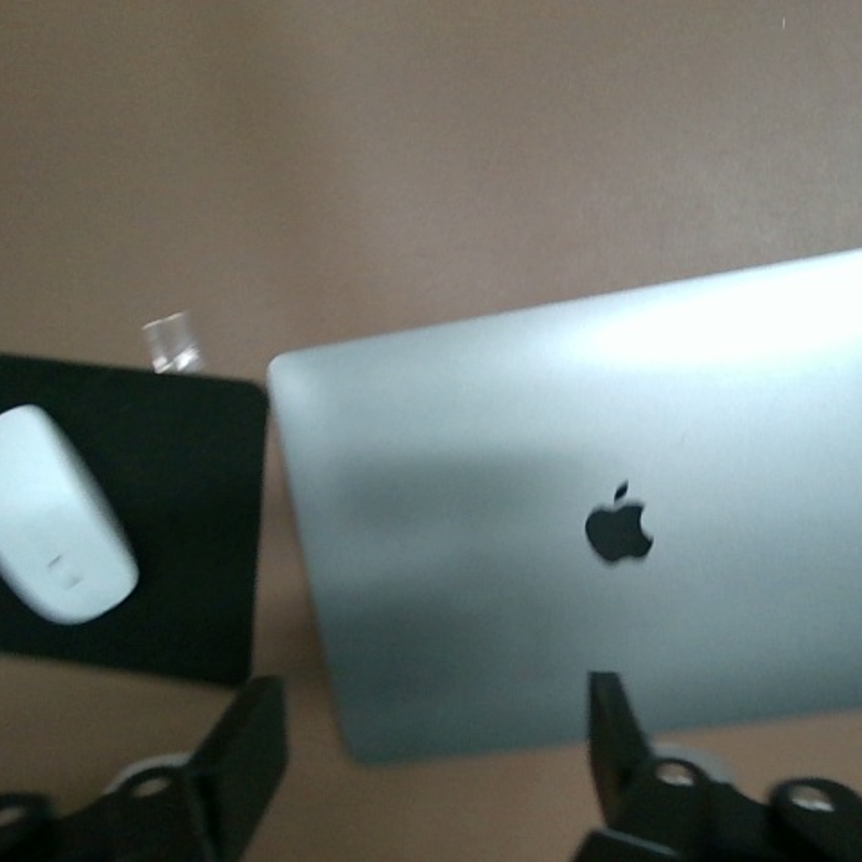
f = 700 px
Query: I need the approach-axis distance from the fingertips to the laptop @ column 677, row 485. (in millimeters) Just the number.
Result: 162
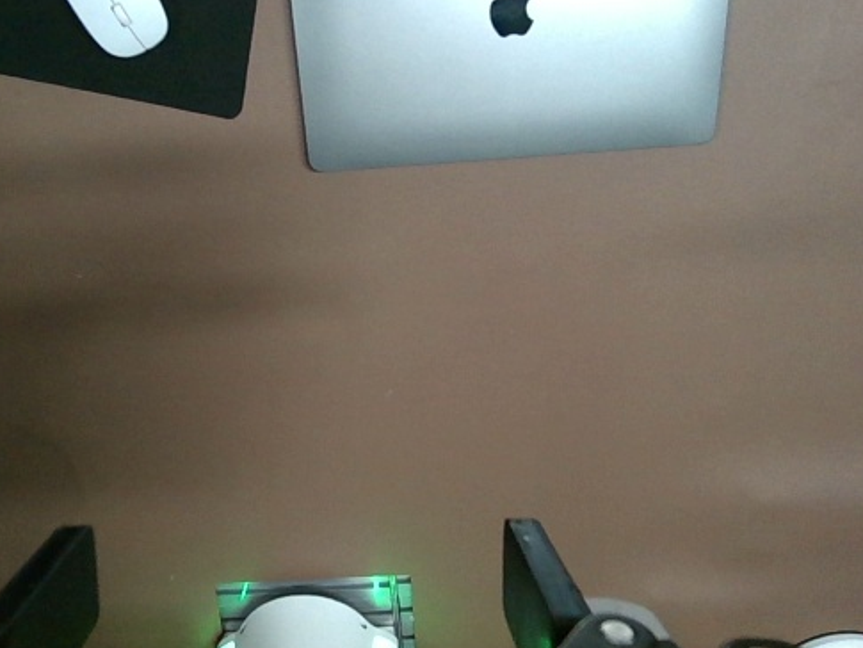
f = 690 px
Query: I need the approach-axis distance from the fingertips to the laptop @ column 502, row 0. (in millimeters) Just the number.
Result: 336
